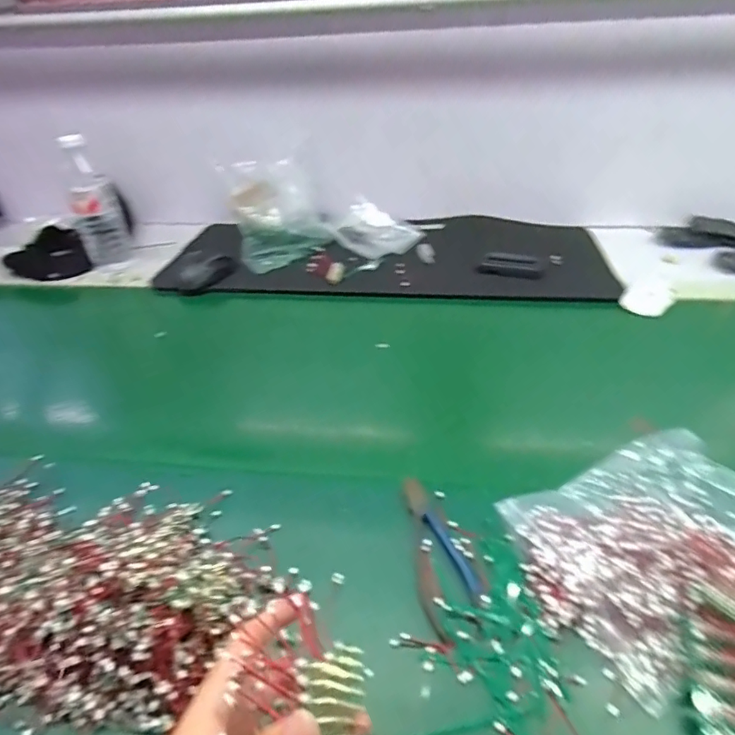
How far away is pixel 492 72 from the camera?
1.027 metres

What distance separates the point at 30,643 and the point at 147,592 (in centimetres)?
10.1

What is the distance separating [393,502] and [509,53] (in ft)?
3.103

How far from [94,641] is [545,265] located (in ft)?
2.641

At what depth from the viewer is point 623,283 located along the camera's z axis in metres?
0.827

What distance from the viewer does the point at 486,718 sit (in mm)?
347

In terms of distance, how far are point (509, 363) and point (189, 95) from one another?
0.788 m

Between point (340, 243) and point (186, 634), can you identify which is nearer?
point (186, 634)

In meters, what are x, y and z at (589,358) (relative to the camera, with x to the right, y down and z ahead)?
(0.350, -0.013, 0.799)

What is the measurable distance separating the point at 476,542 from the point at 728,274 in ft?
2.357

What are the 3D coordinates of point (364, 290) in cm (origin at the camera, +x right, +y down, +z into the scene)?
(-0.5, -12.9, 84.2)

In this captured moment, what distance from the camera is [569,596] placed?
392 millimetres

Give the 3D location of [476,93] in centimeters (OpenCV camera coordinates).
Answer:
(22.7, -57.1, 105.7)

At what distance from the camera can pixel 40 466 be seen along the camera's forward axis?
542mm

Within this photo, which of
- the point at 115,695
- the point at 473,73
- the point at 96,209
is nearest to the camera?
the point at 115,695

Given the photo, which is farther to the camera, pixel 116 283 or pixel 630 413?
pixel 116 283

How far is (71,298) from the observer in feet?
2.966

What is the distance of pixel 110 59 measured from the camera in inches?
36.90

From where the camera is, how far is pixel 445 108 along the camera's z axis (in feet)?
3.495

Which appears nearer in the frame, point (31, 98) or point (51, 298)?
point (51, 298)

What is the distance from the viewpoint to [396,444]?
78.1cm

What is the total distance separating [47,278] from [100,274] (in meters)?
0.108

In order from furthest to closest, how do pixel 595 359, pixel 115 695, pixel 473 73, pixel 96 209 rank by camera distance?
pixel 473 73
pixel 96 209
pixel 595 359
pixel 115 695
